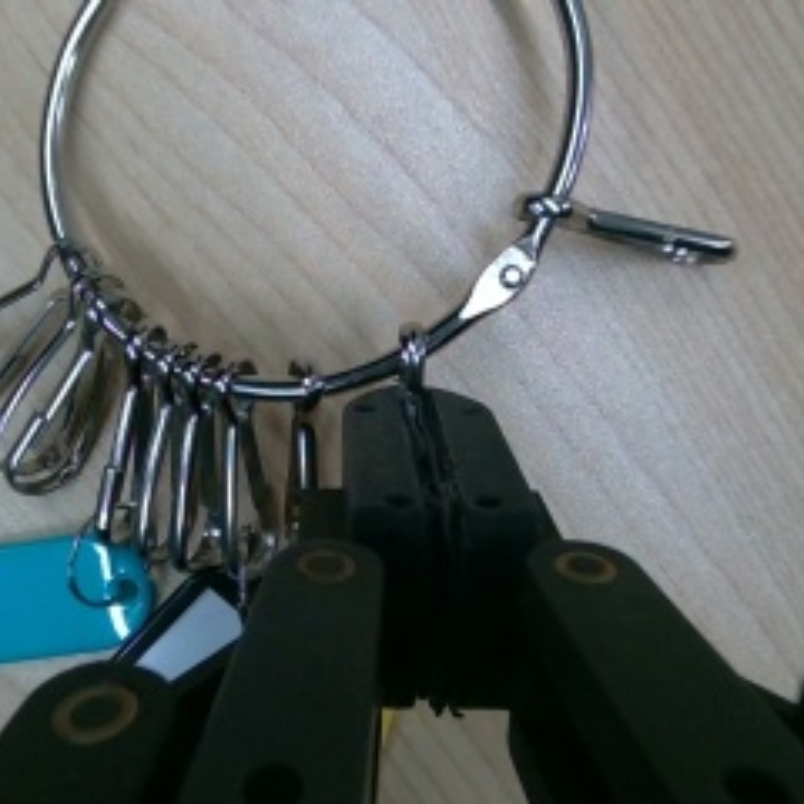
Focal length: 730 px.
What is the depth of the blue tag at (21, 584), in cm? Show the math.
Actual size ≈ 2.1 cm
Edges: (16, 542), (31, 659)
Size in pixels = √((31 − 16)² + (659 − 542)²) = 118 px
Distance from the camera = focal length × actual size / size in pixels = 730 × 2.1 / 118 = 13.0 cm
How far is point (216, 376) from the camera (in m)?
0.103
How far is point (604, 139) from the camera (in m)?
0.122
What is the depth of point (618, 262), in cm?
12.4
